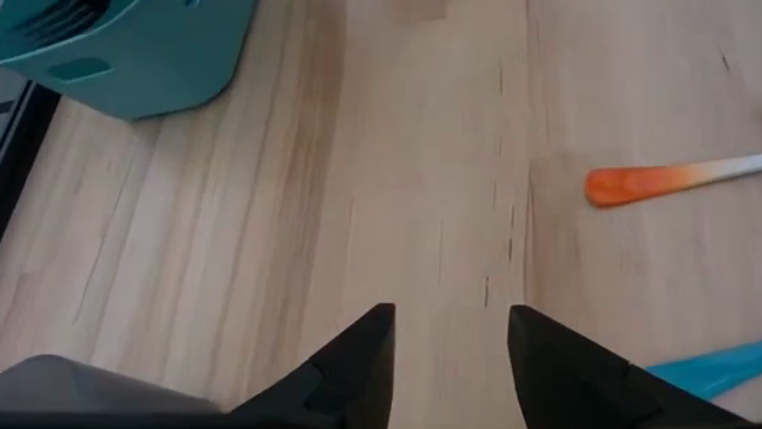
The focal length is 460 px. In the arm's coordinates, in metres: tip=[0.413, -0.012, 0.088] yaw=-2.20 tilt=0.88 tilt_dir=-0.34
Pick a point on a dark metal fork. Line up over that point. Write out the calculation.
Dark metal fork: at (69, 16)
Spot straight below the gripper: (516, 396)
Gap right in the picture ≈ -0.279 m
Gap up in the picture ≈ 0.267 m
Picture right, in the arm's axes = (cos(yaw), sin(yaw)) = (cos(-2.20), sin(-2.20)) = (-0.589, -0.808)
Picture up, in the arm's axes = (-sin(yaw), cos(yaw)) = (0.808, -0.589)
Move = gap right × picture right + gap up × picture up = -0.279 × (-0.589, -0.808) + 0.267 × (0.808, -0.589) = (0.380, 0.068) m
New position = tip + move = (0.413, -0.012) + (0.380, 0.068) = (0.793, 0.056) m
Distance to move = √(0.380² + 0.068²) = 0.386 m
Lined up before moving (within 0.02 m)? 0.386 ≥ 0.02, so no
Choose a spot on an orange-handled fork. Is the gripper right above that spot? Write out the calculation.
Orange-handled fork: at (619, 186)
Spot straight below the gripper: (516, 396)
Gap right in the picture ≈ 0.055 m
Gap up in the picture ≈ 0.083 m
Picture right, in the arm's axes = (cos(yaw), sin(yaw)) = (cos(-2.20), sin(-2.20)) = (-0.589, -0.808)
Picture up, in the arm's axes = (-sin(yaw), cos(yaw)) = (0.808, -0.589)
Move = gap right × picture right + gap up × picture up = 0.055 × (-0.589, -0.808) + 0.083 × (0.808, -0.589) = (0.035, -0.093) m
New position = tip + move = (0.413, -0.012) + (0.035, -0.093) = (0.448, -0.105) m
Distance to move = √(0.035² + (-0.093)²) = 0.099 m
Lined up (within 0.02 m)? 0.099 ≥ 0.02, so no
